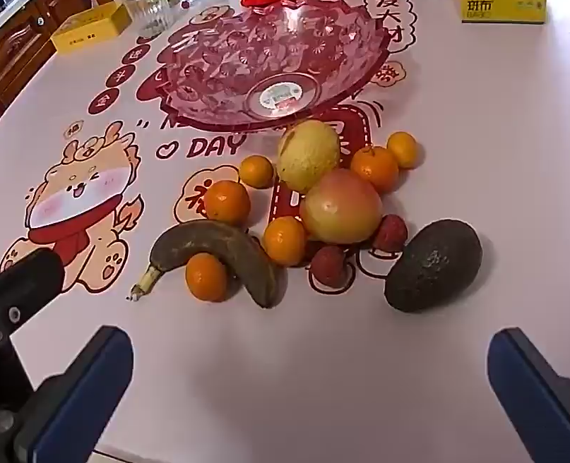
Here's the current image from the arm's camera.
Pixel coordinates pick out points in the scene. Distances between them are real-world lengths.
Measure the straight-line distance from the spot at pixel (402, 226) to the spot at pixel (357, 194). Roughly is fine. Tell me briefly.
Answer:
Best guess: 50 mm.
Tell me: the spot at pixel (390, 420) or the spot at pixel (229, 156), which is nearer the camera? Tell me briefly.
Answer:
the spot at pixel (390, 420)
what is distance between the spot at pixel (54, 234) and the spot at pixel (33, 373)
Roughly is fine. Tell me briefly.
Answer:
Straight line: 179 mm.
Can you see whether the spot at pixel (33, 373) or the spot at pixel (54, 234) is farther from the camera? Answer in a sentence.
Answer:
It's the spot at pixel (54, 234).
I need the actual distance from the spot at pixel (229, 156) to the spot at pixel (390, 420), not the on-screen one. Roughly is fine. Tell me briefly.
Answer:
About 326 mm, straight-line.
